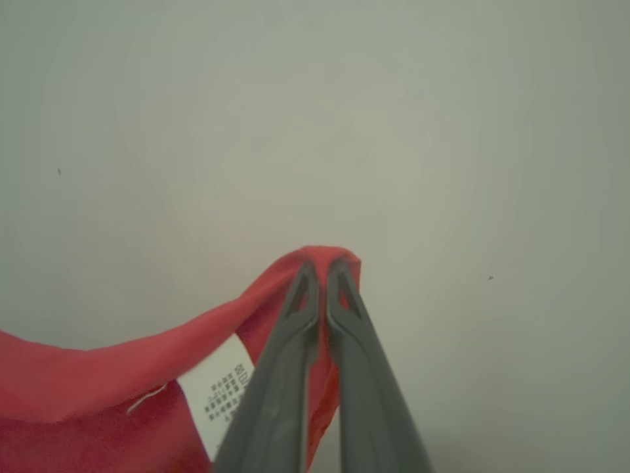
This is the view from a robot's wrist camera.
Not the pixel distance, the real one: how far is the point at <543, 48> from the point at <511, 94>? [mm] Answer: ~67 mm
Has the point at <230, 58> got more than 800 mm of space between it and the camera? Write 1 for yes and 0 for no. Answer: 0
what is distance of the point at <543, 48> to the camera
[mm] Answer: ~403 mm
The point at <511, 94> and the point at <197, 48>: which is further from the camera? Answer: the point at <197, 48>
